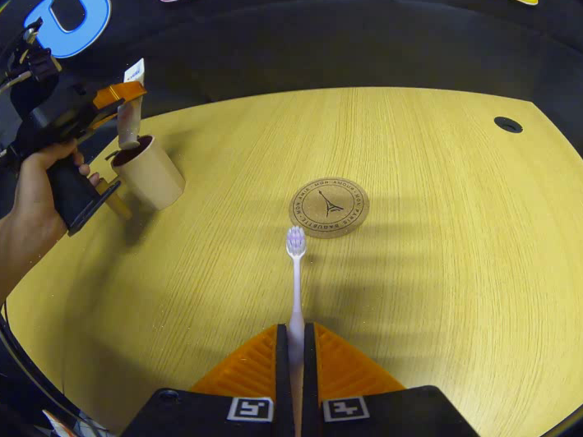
Jaw opening for the round coaster (m)? Use a full sentence.

The real width of the round coaster is roughly 0.088 meters.

For this image, determine the depth of the round coaster. [m] Use a full sentence.

The camera's distance to the round coaster comes out to 0.297 meters.

